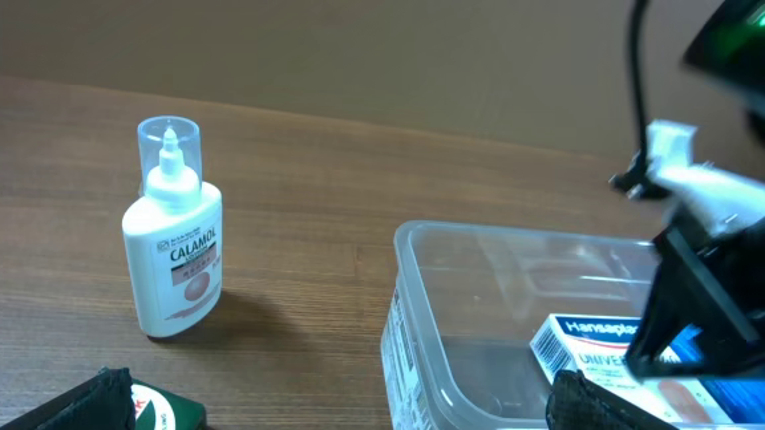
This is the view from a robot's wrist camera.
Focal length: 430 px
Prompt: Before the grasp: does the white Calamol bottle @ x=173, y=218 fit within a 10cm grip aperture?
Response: Yes

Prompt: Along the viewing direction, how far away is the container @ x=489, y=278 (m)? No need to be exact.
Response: ~0.28m

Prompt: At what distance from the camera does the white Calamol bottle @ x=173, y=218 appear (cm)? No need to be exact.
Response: ~23cm

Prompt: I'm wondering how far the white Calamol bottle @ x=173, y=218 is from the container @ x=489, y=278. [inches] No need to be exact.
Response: ~8in

